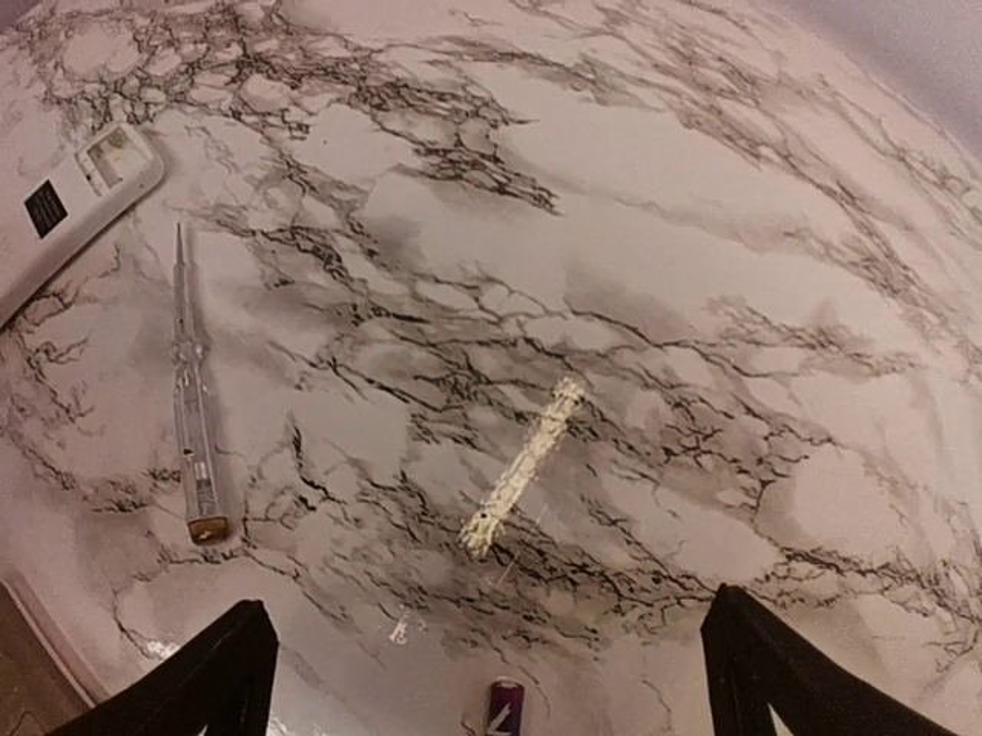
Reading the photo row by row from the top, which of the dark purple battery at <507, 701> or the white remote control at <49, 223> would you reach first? the white remote control
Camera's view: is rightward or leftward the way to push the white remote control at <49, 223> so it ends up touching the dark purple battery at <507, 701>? rightward
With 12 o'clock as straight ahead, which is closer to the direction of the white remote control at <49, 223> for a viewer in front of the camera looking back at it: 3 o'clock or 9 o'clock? 3 o'clock
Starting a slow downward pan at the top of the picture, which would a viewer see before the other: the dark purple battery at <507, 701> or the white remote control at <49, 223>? the white remote control
